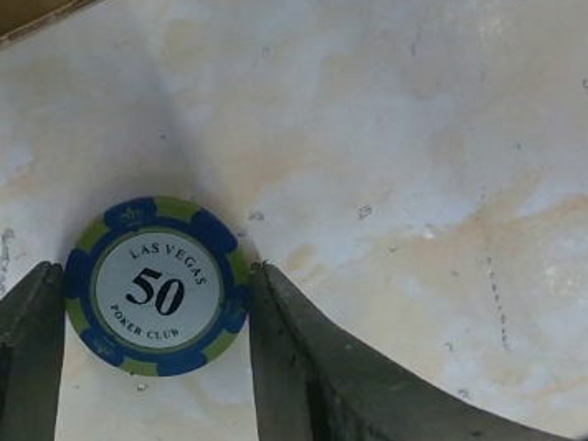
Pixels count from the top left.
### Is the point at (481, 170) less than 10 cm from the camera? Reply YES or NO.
NO

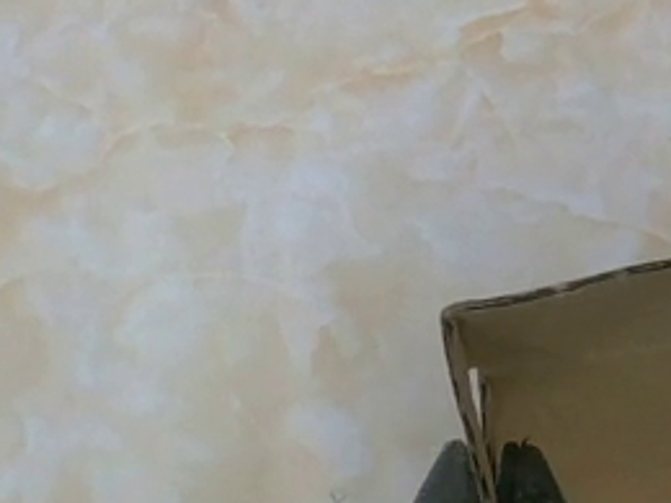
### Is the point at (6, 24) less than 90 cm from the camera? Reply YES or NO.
YES

